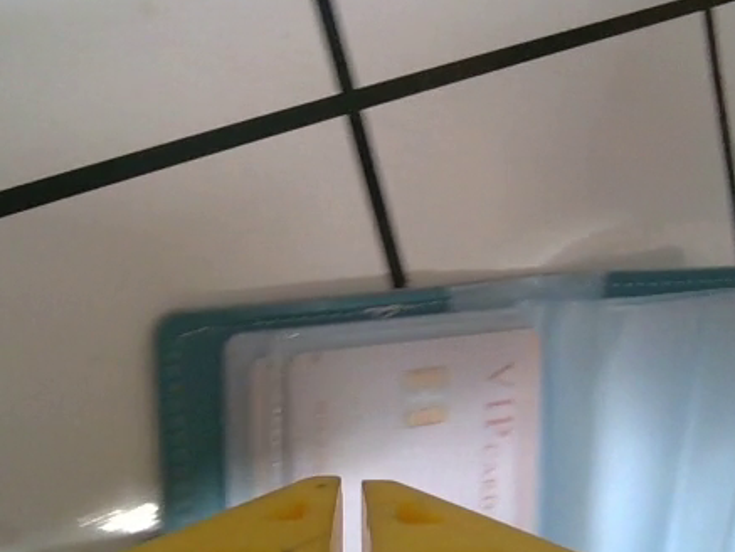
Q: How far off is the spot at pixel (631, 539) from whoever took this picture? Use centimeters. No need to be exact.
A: Estimated at 17 centimeters.
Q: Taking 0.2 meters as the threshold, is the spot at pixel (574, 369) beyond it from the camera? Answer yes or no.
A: no
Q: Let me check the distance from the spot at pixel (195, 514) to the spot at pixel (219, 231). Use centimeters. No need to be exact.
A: Looks like 5 centimeters.
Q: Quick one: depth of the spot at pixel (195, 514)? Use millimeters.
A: I'd estimate 119 millimeters.
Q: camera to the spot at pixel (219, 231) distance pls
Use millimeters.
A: Roughly 117 millimeters.
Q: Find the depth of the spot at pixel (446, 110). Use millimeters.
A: The depth is 134 millimeters.
